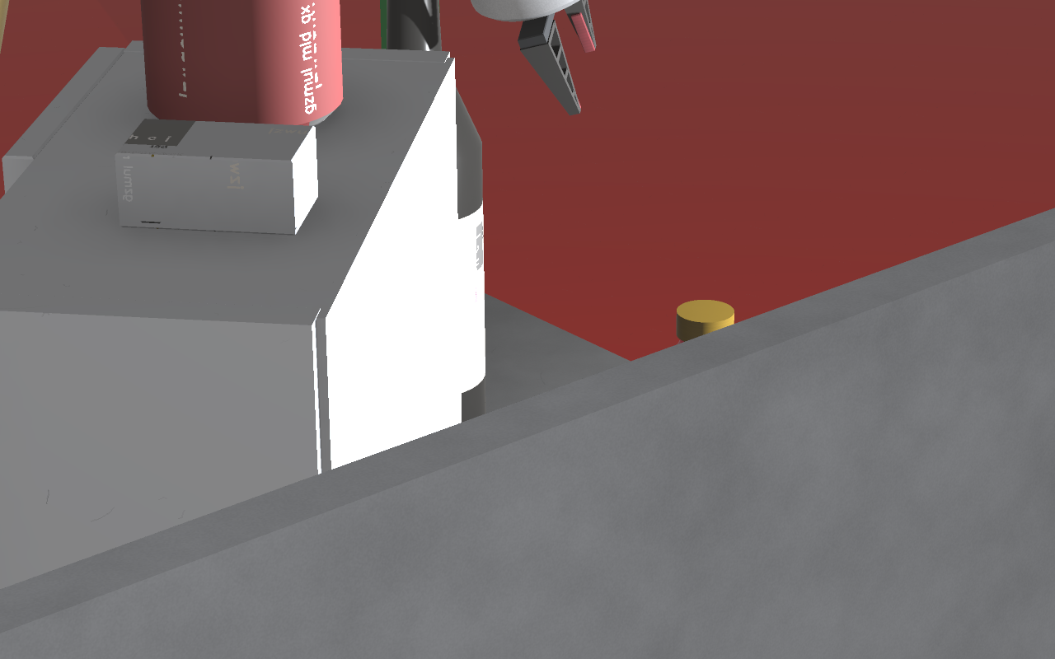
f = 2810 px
Along whichever side is longest, how long is the box (cm)?
8.1
